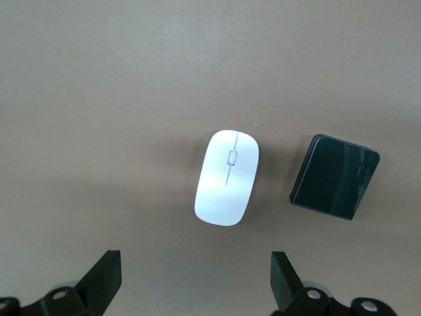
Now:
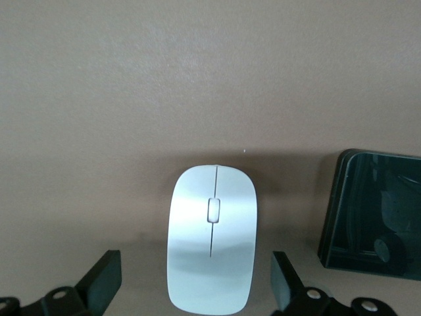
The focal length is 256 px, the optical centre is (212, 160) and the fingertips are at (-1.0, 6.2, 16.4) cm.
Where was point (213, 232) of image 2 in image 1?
[230, 170]
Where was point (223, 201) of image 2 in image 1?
[239, 153]
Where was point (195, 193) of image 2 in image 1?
[222, 146]
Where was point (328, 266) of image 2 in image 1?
[294, 202]
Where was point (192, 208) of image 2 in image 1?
[219, 154]
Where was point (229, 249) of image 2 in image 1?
[237, 182]
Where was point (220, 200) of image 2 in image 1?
[237, 152]
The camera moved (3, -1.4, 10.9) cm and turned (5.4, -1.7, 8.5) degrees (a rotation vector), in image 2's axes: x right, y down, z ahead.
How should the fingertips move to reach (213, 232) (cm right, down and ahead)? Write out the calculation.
Match in image 1: (230, 170)
Lens distortion: small
Corrected for the turn = (230, 170) rotated by (-5.4, 1.7, -8.5) degrees = (241, 191)
Shift in y = 191 - 232 = -41 px
Pixels from centre = 191 - 160 = 31 px
Depth = (focal length * move down - pixels from centre * move ahead) / shift = (256 * (-1.4) - 31 * 10.9) / (-41) = (-358.4 - 337.9) / (-41) = -696.3 / (-41) = 17.0 cm
Right of the camera = (x - centre x) * depth / focal length = (213 - 212) * 17.0 / 256 = 0.1 cm
Down from the camera = (y - centre y) * depth / focal length = (232 - 160) * 17.0 / 256 = 4.8 cm
Offset = (right, down, depth) - fingertips = (0.1, 4.8, 17.0) - (-1.0, 6.2, 16.4) = (1.1, -1.4, 0.6) cm
Would closing now pinch that exact spot? maybe
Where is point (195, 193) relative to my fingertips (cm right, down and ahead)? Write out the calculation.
Match in image 1: (222, 146)
Lens distortion: small
Corrected for the turn = (222, 146) rotated by (-5.4, 1.7, -8.5) degrees = (229, 168)
Shift in x = 229 - 195 = 34 px
Pixels from centre = 229 - 212 = 17 px
Depth = (focal length * move right - pixels from centre * move ahead) / shift = (256 * 3 - 17 * 10.9) / 34 = (768 - 185.3) / 34 = 582.7 / 34 = 17.1 cm
Right of the camera = (x - centre x) * depth / focal length = (195 - 212) * 17.1 / 256 = -1.1 cm
Down from the camera = (y - centre y) * depth / focal length = (193 - 160) * 17.1 / 256 = 2.2 cm
Offset = (right, down, depth) - fingertips = (-1.1, 2.2, 17.1) - (-1.0, 6.2, 16.4) = (-0.1, -4.0, 0.7) cm
Would closing now pinch that exact spot? no
